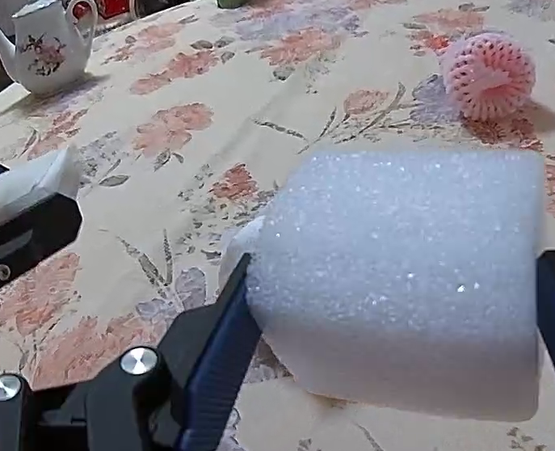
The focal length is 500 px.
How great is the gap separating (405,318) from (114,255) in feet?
1.026

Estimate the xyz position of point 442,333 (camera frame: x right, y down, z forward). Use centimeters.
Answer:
(3.1, 2.2, 9.3)

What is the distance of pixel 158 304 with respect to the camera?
12.49 inches

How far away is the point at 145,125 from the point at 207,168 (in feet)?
0.498

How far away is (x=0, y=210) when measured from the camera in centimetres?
17.2

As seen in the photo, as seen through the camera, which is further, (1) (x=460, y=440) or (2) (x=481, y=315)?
(1) (x=460, y=440)

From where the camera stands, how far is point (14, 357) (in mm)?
301

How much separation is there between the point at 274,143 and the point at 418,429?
305 millimetres

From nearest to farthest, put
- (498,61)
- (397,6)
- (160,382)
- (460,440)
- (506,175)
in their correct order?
(160,382)
(506,175)
(460,440)
(498,61)
(397,6)

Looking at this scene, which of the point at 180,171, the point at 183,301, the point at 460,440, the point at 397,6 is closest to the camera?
the point at 460,440

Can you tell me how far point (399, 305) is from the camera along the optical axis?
97 millimetres

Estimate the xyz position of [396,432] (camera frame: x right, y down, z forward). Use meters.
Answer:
(0.049, 0.097, 0.211)

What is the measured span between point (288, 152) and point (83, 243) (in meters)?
0.195

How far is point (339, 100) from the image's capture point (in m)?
0.503

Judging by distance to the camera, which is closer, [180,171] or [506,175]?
[506,175]

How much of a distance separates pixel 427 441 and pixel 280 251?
0.142 metres

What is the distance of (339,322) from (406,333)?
14 mm

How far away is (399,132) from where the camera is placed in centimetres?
42.5

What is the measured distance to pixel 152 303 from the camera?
0.319 metres

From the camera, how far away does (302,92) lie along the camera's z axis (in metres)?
0.538

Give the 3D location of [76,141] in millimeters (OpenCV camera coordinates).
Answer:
(-247, -89, 564)

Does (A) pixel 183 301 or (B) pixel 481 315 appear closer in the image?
(B) pixel 481 315

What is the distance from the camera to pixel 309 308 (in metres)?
0.106
